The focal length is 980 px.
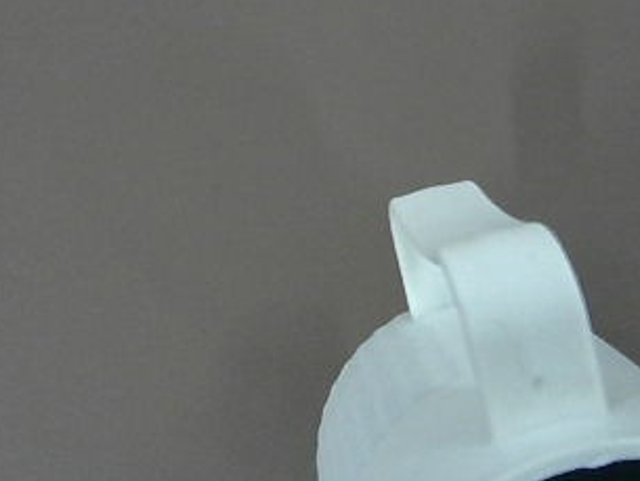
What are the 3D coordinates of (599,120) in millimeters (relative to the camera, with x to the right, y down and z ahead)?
(70, -30, 246)

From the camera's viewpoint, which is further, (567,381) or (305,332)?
(305,332)

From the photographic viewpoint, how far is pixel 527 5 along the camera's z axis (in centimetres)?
24.0

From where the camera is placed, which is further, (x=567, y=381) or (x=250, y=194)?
(x=250, y=194)

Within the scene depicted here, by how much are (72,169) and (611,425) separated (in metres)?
0.141

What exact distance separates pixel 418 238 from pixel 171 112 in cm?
7.9

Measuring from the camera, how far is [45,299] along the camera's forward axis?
9.73 inches

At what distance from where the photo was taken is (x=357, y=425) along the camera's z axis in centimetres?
19.9

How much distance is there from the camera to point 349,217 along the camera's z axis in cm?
24.7

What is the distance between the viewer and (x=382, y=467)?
0.596ft

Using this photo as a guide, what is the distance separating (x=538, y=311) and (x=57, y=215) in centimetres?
12.8

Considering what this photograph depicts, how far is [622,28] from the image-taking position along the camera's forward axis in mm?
242

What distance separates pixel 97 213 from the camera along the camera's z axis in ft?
0.800

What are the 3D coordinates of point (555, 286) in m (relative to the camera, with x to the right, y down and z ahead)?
(0.040, 0.008, 0.170)

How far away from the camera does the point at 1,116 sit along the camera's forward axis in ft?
0.782

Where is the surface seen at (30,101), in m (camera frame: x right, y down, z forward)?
(-0.072, -0.034, 0.238)

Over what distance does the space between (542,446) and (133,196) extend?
12.3 centimetres

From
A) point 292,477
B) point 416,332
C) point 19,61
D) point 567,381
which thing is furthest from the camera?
point 292,477

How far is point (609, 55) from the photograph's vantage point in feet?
0.798

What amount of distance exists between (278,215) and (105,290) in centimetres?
4.8

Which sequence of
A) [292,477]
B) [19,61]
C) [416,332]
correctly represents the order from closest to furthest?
[416,332] → [19,61] → [292,477]

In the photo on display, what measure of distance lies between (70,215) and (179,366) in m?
0.047
